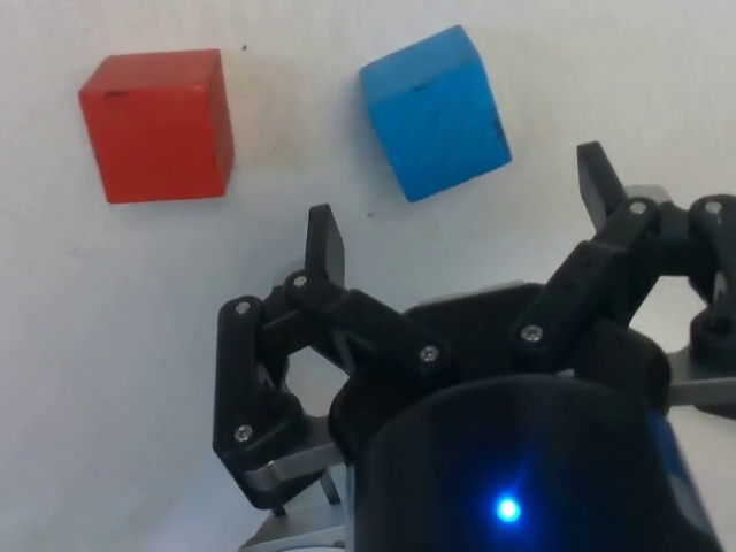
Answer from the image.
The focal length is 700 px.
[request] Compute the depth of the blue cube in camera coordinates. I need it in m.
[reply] about 0.282m
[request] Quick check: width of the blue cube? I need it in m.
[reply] about 0.048m
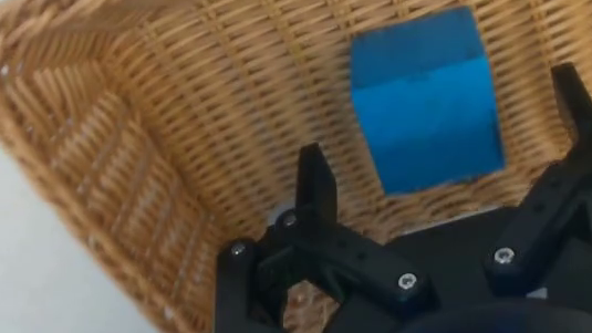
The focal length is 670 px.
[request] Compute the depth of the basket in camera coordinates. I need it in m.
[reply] about 0.292m
